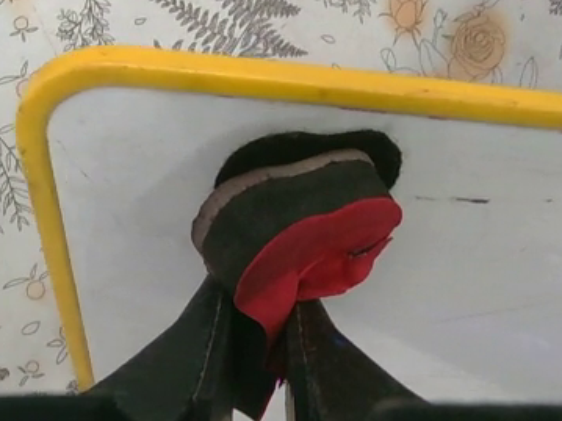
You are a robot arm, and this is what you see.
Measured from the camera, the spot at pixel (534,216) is 5.6 inches away.
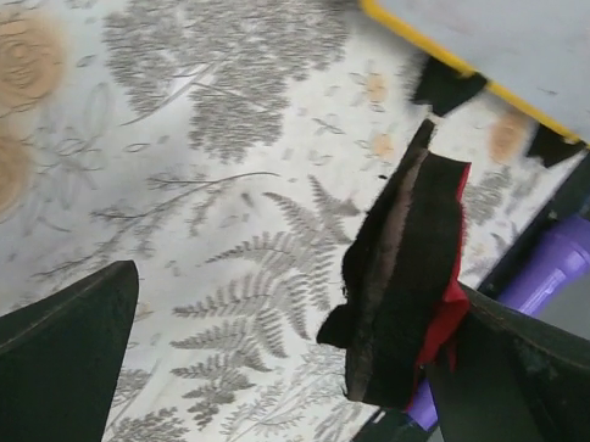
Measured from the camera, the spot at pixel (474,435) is 4.1 inches away.
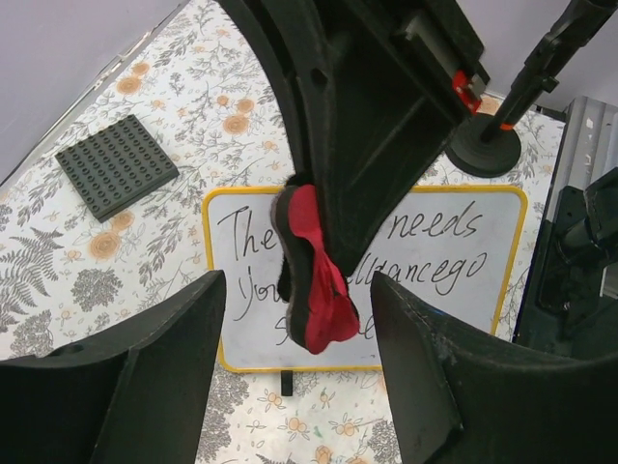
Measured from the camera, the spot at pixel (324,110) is 5.4 inches away.
